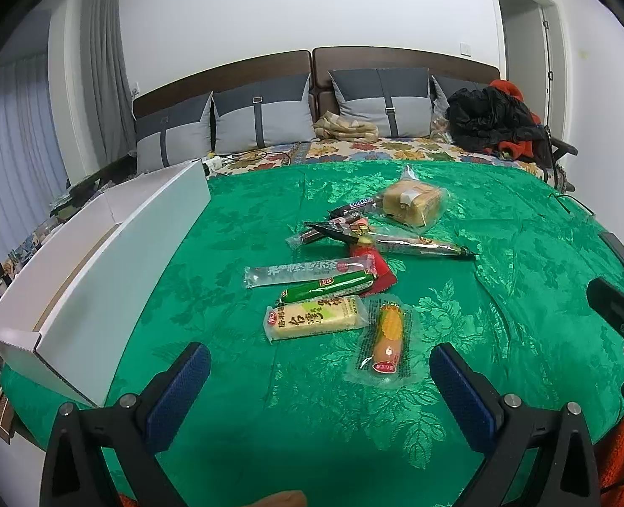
Prompt: Distance of the bagged bread at (412, 201) from the lens, in centimetres?
Response: 33.4cm.

Prompt: How far off is pixel (330, 399) from pixel (339, 386), in centimetres?
Response: 1.3cm.

Prompt: For the log: distance between pixel (215, 208) and the yellow cake bar at (315, 317), in centimetres?
Response: 38.3cm.

Prompt: i need the depth for the red packet
Measure in centimetres.
Response: 27.9cm.

